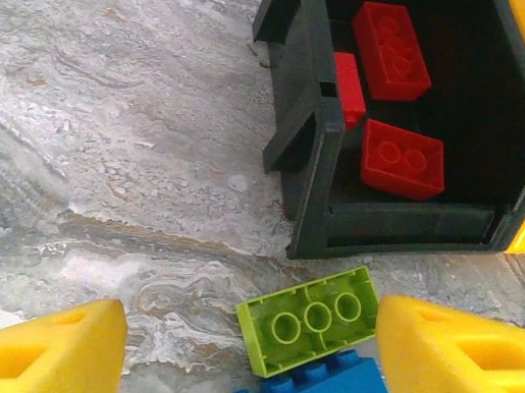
What distance is the red lego @ (x=386, y=41) from the camera at?
A) 0.068 meters
B) 0.132 meters
C) 0.035 meters
D) 0.256 meters
Answer: D)
i need the depth for the blue lego @ (x=344, y=383)
A) 0.332 meters
B) 0.162 meters
Answer: B)
Before I do anything, I need to know how wide the red lego @ (x=386, y=41) is.
A) 0.110 meters
B) 0.022 meters
C) 0.037 meters
D) 0.064 meters
Answer: C)
What length does the red lego @ (x=386, y=41) have?
A) 0.647 meters
B) 0.067 meters
C) 0.304 meters
D) 0.143 meters
Answer: B)
